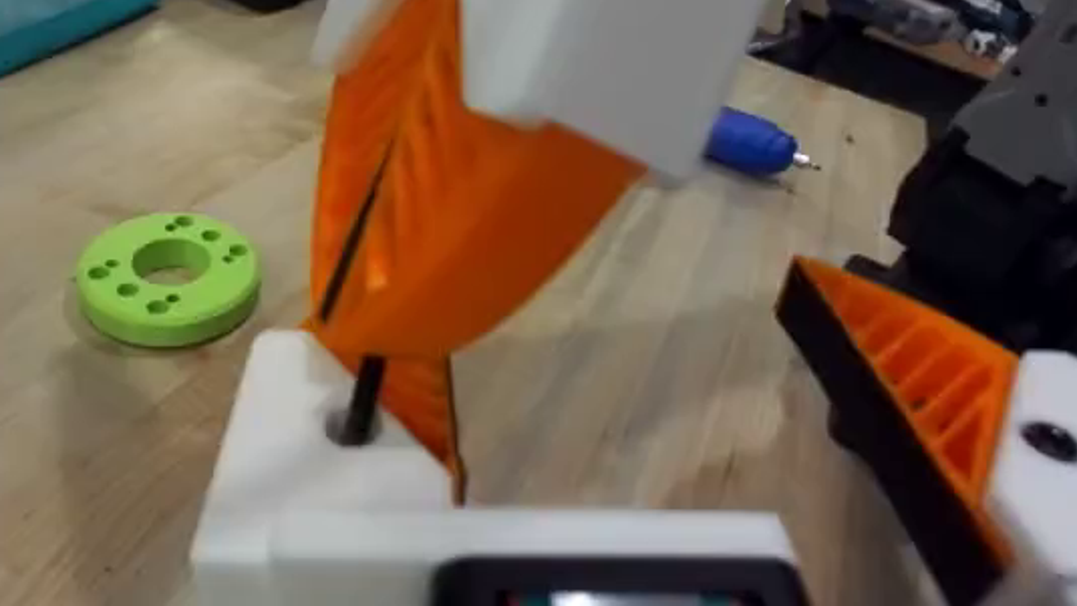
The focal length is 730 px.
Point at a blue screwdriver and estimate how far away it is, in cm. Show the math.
Location: (751, 145)
Opposite edges: (757, 175), (774, 124)
Span in pixels = sqrt((774 - 757)^2 + (175 - 124)^2) = 54 px
True span ≈ 4.4 cm
Depth = focal length * true span / span in pixels = 730 * 4.4 / 54 = 59.5 cm
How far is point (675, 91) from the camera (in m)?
0.11
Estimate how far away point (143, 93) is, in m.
0.54
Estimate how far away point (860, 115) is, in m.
0.79
